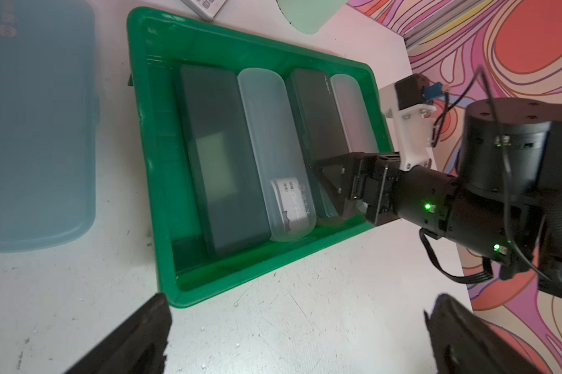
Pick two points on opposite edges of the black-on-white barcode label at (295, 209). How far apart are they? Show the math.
Real size ≈ 6.3 cm
Edges: (286, 178), (301, 228)
Size in the image = √((301 - 286)² + (228 - 178)²) = 52 px
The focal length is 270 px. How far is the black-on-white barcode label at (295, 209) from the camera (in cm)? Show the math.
Depth = focal length × real size / size in the image = 270 × 6.3 / 52 = 32.7 cm
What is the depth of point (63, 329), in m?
0.21
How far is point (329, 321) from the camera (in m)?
0.36
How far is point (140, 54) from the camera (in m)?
0.23
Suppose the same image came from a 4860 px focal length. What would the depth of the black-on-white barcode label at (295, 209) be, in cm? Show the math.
Depth = focal length × real size / size in the image = 4860 × 6.3 / 52 = 588.8 cm
